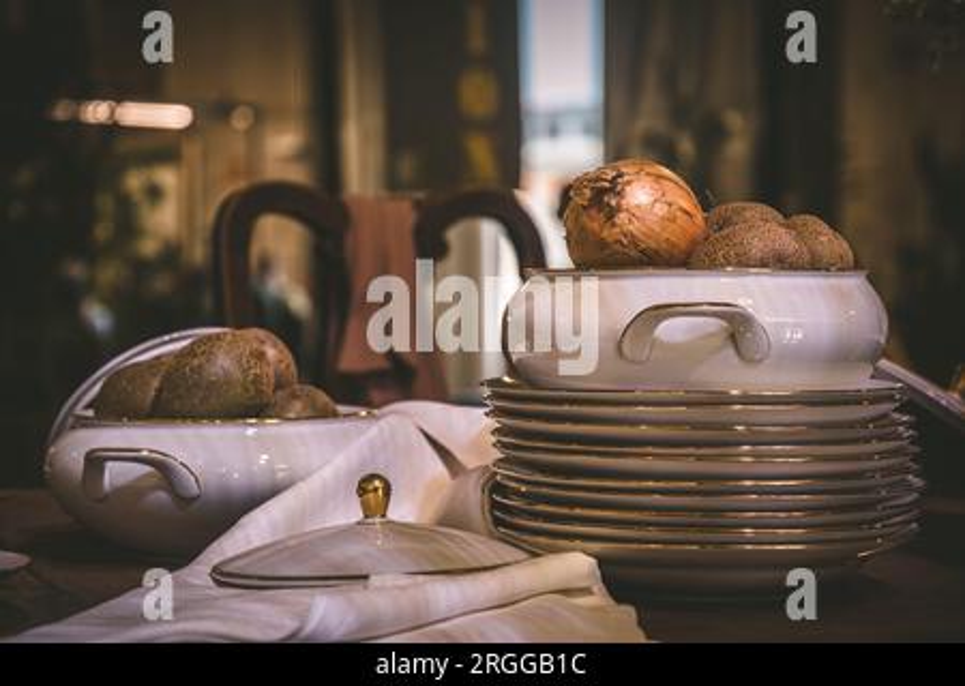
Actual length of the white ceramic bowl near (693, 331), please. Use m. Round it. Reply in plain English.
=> That's around 0.2 metres.
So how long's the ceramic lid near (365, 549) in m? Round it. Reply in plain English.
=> Somewhere around 0.2 metres.
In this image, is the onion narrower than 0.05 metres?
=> No
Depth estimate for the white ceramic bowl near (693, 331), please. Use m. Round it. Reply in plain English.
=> 1.3 metres or so.
